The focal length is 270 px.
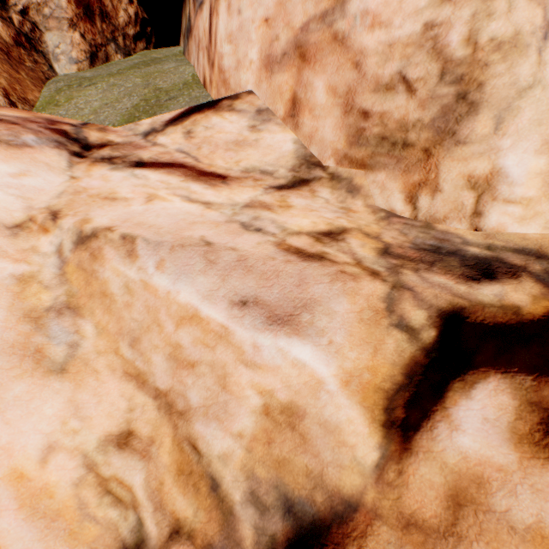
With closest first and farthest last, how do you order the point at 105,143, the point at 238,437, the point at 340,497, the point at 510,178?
1. the point at 340,497
2. the point at 238,437
3. the point at 510,178
4. the point at 105,143

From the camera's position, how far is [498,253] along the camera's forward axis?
2811 mm

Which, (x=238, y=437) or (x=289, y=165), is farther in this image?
(x=289, y=165)

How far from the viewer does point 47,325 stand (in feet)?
9.92

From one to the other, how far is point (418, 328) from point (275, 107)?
4.64 metres

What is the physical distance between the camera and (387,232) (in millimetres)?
3348

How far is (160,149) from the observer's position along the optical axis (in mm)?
4926

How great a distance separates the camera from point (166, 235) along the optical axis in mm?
3203

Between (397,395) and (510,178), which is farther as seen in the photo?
(510,178)

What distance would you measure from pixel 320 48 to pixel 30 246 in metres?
4.86

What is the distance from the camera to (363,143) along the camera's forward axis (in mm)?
3793

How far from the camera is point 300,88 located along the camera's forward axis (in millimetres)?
4551

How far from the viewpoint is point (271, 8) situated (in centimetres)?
480

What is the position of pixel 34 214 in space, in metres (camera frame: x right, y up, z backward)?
(-3.10, 0.77, -3.55)

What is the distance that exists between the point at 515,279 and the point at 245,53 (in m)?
6.14

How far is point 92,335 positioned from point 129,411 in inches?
37.2

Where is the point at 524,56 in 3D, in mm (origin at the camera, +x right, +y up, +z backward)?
(2334, 2038, -2562)

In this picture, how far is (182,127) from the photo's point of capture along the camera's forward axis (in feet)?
17.3

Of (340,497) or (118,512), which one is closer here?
(340,497)

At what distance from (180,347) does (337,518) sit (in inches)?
77.5

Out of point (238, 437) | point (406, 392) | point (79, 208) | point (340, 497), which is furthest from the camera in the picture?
point (79, 208)

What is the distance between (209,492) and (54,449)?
155 centimetres

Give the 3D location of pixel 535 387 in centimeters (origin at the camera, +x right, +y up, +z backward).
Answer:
(185, -80, -195)
